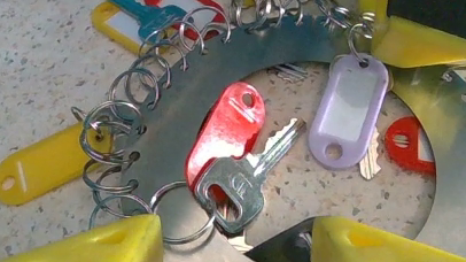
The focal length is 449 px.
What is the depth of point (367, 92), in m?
0.174
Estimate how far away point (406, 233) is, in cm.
14.9
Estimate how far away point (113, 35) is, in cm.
21.6
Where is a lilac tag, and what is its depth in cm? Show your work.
Position in the image: (349, 109)
Endpoints: (319, 102), (377, 121)
Size in pixels = sqrt((377 - 319)^2 + (121 - 102)^2) = 61 px
Real size: about 2.3 cm
Distance = focal length * real size / size in pixels = 449 * 2.3 / 61 = 16.9 cm
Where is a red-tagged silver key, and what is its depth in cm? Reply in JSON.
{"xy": [246, 183], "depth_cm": 15.8}
